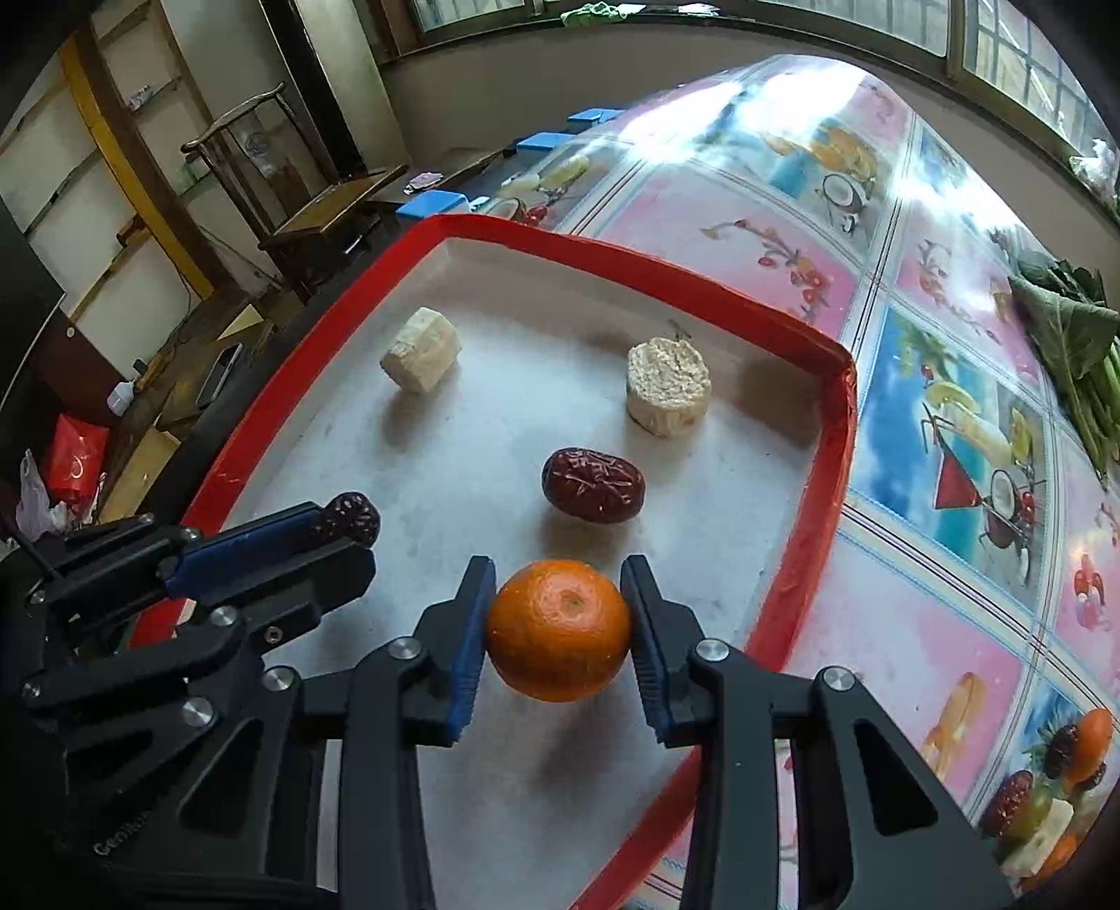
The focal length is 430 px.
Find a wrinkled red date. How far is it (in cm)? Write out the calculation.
Pixel: (589, 484)
Edges: (542, 472), (643, 499)
Span in pixels = √((643 − 542)² + (499 − 472)²) = 105 px
Actual span ≈ 3.1 cm
Distance from the camera = focal length × actual span / span in pixels = 430 × 3.1 / 105 = 12.7 cm
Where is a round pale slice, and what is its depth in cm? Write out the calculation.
Pixel: (666, 374)
Edges: (668, 339), (668, 436)
Span in pixels = 436 − 339 = 97 px
Actual span ≈ 3.3 cm
Distance from the camera = focal length × actual span / span in pixels = 430 × 3.3 / 97 = 14.6 cm
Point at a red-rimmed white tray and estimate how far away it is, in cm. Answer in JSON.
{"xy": [554, 803], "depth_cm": 10.0}
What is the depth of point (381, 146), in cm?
125.5
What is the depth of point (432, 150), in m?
1.37
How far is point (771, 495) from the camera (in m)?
0.14
